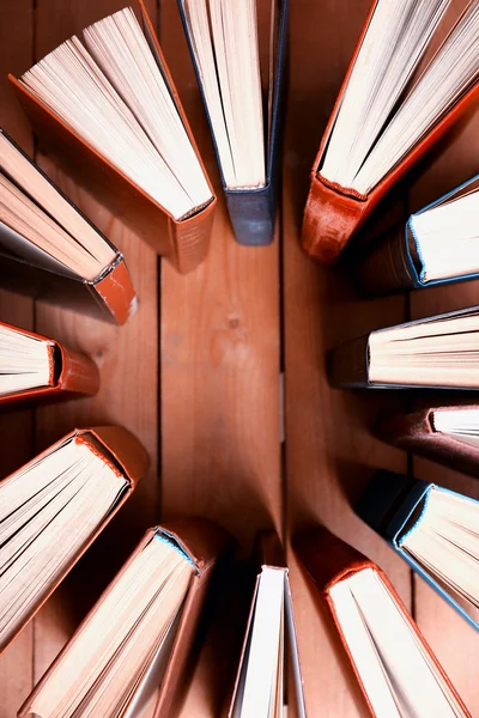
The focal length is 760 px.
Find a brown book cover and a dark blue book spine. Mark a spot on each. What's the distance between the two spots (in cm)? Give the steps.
Brown book cover: pixel (388, 265), depth ≈ 54.9 cm
Dark blue book spine: pixel (390, 503), depth ≈ 56.4 cm
Gap in the image plane ≈ 17.6 cm
Depth gap = 56.4 − 54.9 = 1.5 cm
Distance = √(gap in the image plane² + depth gap²) = √(17.6² + 1.5²) = 17.7 cm
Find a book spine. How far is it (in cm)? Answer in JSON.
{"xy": [331, 219], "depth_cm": 55.2}
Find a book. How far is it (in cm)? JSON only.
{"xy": [377, 632], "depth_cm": 50.6}
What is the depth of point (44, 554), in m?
0.514
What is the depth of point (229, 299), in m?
0.664
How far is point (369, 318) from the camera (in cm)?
65.8
